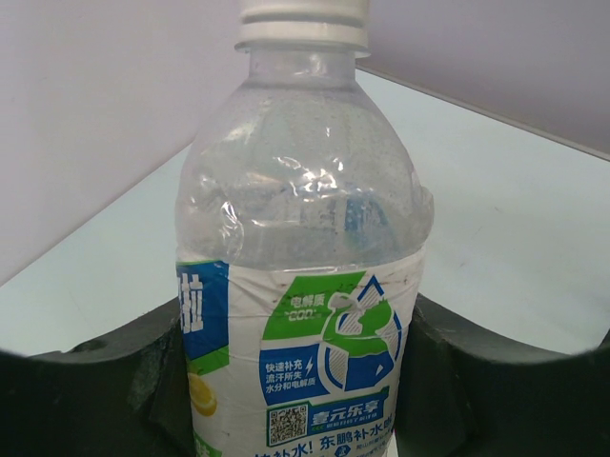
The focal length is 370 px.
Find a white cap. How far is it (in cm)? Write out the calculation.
Pixel: (320, 21)
Opposite edges: (241, 23), (365, 27)
Size in pixels = sqrt((365 - 241)^2 + (27 - 23)^2) = 124 px
Real size ≈ 3.0 cm
Depth = focal length * real size / size in pixels = 370 * 3.0 / 124 = 9.0 cm
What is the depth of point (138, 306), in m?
0.549
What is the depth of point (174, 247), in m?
0.597
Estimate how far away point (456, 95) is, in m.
0.725
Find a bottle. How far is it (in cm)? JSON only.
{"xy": [303, 207], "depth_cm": 8.3}
